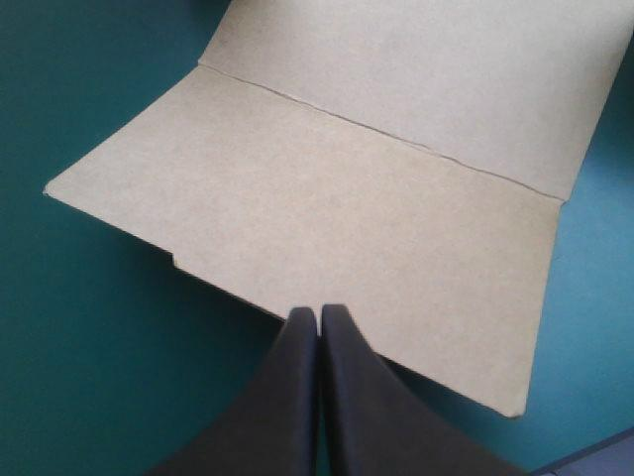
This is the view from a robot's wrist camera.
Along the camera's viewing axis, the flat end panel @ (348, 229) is 0.183 m out.
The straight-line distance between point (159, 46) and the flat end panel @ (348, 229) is 0.132 m.
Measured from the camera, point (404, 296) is 0.167 m away.
